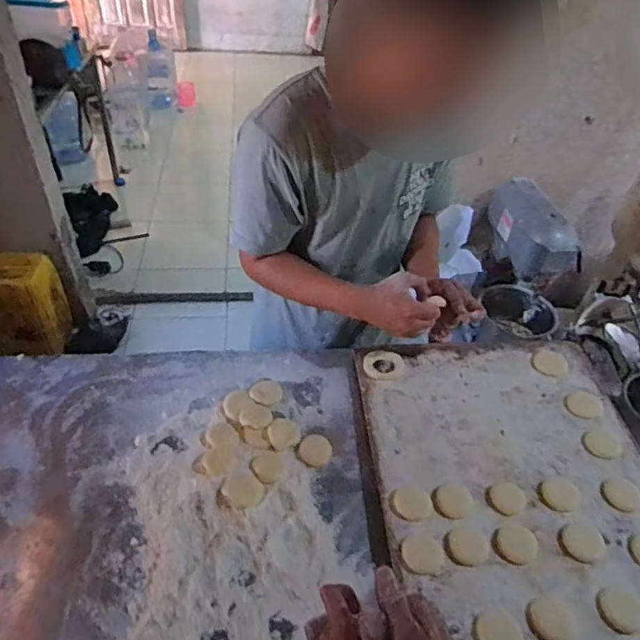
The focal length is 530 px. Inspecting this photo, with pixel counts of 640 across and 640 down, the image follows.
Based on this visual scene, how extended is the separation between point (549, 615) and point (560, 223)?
1.294 meters

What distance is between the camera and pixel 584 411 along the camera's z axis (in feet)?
2.878

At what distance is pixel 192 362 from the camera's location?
92.2 centimetres

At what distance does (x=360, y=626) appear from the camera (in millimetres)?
496

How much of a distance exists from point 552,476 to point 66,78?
83.36 inches

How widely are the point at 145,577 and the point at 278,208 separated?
55.6 cm

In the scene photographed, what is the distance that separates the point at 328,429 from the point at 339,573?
21.9 cm

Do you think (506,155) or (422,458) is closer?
(422,458)

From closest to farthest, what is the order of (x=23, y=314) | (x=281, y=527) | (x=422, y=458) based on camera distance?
1. (x=281, y=527)
2. (x=422, y=458)
3. (x=23, y=314)

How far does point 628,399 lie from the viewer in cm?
185.1

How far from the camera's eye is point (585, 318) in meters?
2.135

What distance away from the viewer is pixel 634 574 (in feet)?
2.313

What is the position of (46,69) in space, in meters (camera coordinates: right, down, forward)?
(-1.009, -0.925, 1.959)

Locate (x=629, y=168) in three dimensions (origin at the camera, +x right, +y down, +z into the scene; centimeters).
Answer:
(106.4, -52.1, 182.8)

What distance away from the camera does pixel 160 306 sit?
222.9 centimetres

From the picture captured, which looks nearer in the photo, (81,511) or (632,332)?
(81,511)

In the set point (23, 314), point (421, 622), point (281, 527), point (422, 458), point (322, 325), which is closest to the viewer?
point (421, 622)

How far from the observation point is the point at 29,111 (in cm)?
164.3

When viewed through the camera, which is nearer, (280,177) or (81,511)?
(81,511)

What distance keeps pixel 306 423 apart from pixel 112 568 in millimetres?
334

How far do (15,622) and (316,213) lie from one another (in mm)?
686

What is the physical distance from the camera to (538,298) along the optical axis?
1952 mm

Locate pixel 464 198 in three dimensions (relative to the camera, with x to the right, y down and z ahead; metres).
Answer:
(0.546, -0.459, 2.008)
